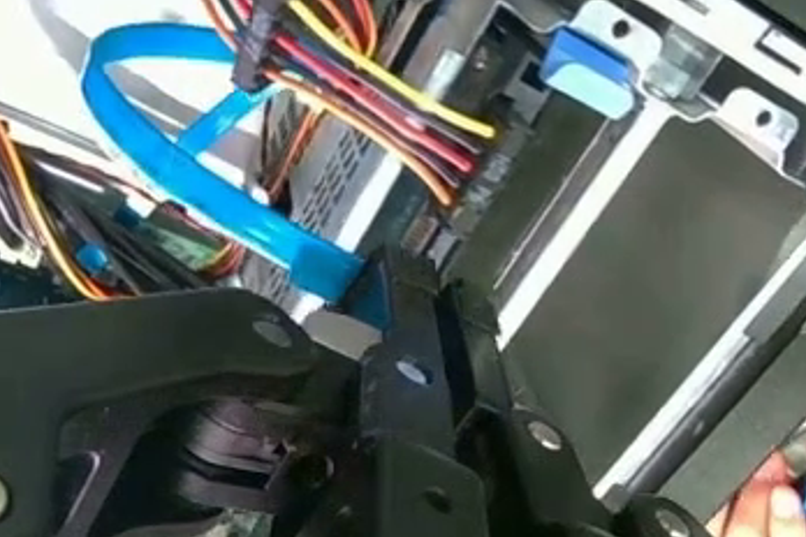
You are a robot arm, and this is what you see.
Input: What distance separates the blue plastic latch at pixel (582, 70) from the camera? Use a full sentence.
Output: The distance between the lens and the blue plastic latch at pixel (582, 70) is 16.2cm.
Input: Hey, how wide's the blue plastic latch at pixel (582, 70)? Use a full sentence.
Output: For the blue plastic latch at pixel (582, 70), the width is 1.0cm.
